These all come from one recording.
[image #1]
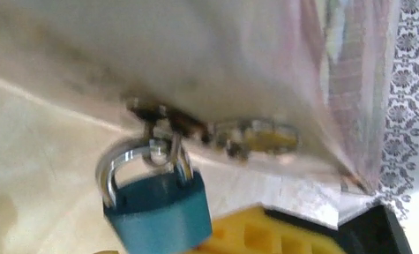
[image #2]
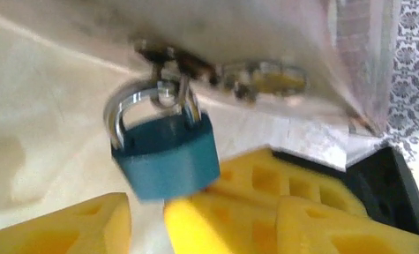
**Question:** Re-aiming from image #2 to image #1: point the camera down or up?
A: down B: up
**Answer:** B

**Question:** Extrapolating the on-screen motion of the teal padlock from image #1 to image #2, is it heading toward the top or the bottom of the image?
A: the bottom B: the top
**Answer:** B

